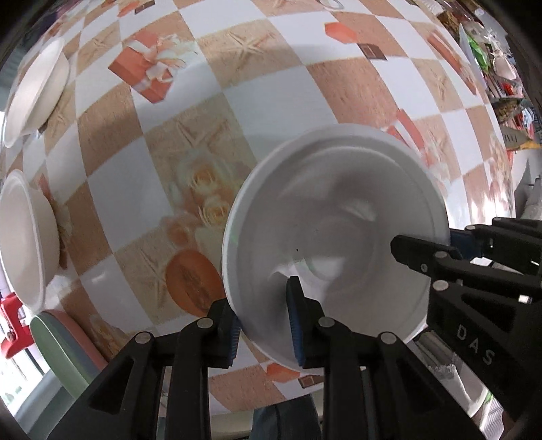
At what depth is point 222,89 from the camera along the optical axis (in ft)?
0.399

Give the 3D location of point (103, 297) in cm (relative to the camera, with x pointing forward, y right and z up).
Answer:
(14.1, -15.1, -6.2)

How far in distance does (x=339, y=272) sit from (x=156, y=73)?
21.4 cm

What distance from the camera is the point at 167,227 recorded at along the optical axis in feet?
0.453

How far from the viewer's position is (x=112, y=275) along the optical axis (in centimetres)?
13.9

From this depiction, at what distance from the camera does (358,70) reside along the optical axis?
121mm

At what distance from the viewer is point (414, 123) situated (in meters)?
0.129

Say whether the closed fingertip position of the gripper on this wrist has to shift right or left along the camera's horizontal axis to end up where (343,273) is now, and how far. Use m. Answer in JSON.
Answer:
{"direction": "right", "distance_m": 0.054}

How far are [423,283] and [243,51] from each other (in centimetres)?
21.5

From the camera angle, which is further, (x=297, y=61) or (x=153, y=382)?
(x=297, y=61)

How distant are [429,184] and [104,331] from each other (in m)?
0.297

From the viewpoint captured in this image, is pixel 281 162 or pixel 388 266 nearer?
pixel 281 162

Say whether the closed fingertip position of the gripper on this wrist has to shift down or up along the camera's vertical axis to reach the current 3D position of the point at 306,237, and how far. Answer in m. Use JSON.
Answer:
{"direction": "up", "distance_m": 0.030}

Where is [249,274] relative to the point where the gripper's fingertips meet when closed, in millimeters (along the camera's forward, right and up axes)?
(-25, -9, 12)

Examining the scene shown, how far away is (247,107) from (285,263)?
108 mm

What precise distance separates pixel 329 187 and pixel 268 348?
99 mm

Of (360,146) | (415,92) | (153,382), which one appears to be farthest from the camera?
(415,92)

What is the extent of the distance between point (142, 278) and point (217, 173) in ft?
0.332

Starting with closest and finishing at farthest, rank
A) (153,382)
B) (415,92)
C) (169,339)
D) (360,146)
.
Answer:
(153,382) → (169,339) → (360,146) → (415,92)

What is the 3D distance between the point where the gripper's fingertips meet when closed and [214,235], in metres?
0.048

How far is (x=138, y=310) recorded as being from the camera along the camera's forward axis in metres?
0.145

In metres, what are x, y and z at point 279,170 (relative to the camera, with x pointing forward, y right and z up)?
(0.094, 0.006, 0.028)

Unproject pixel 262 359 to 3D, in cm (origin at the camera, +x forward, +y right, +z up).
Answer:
(15.7, -0.4, -11.4)

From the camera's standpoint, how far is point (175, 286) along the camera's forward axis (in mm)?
144

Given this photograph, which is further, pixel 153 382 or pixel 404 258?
pixel 404 258

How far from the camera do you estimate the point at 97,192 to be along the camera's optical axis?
12.9 centimetres

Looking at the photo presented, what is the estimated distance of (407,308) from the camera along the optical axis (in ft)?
0.376
